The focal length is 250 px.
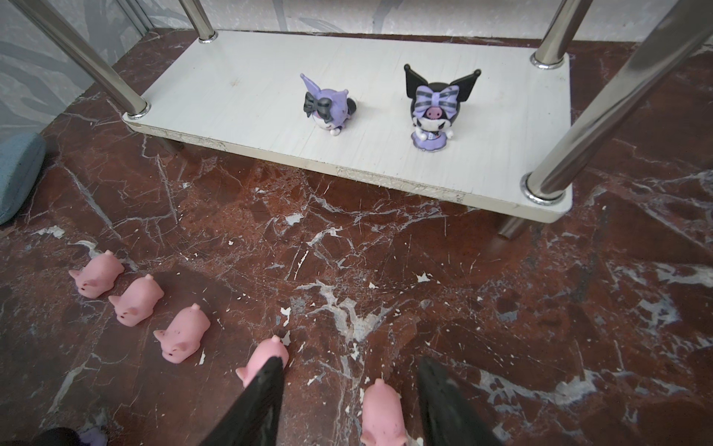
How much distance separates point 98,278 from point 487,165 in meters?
0.410

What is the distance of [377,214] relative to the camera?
0.286 meters

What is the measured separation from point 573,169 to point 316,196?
23.5cm

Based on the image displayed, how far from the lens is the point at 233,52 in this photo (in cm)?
36.3

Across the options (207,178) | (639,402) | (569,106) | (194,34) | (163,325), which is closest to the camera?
(639,402)

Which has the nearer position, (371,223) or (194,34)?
(371,223)

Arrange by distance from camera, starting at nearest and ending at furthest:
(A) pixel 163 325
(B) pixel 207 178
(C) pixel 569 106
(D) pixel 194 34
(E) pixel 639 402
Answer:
(E) pixel 639 402 → (C) pixel 569 106 → (A) pixel 163 325 → (B) pixel 207 178 → (D) pixel 194 34

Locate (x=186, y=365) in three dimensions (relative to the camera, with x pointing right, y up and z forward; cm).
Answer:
(-15.3, -12.6, 24.1)

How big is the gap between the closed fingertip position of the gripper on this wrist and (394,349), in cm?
14.5

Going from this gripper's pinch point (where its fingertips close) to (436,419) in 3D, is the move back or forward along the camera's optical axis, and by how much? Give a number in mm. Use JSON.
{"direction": "back", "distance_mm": 20}

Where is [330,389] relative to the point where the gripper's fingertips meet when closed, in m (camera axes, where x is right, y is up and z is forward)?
(-0.013, -0.082, 0.121)

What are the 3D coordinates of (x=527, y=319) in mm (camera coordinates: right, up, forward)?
(157, -77, 218)

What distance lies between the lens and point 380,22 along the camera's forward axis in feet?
1.536

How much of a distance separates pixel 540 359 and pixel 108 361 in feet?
1.317

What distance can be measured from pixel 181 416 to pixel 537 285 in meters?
0.336

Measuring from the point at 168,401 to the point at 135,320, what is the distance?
0.083 m

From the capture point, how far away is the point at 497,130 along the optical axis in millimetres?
233

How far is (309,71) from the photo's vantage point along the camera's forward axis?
31.6 centimetres

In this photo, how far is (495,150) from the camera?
0.223 m

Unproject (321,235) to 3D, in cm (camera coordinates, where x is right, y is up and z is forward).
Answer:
(-2.8, -1.2, 28.4)

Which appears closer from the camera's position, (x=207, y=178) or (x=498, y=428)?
(x=498, y=428)

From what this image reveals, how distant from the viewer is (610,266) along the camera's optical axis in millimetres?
228

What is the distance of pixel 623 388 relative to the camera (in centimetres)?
18.9

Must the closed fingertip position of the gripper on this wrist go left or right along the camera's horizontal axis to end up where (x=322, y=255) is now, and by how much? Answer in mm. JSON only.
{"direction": "left", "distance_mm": 25}

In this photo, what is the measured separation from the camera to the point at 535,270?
0.235 meters

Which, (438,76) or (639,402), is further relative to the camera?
(438,76)

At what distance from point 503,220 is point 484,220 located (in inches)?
0.83
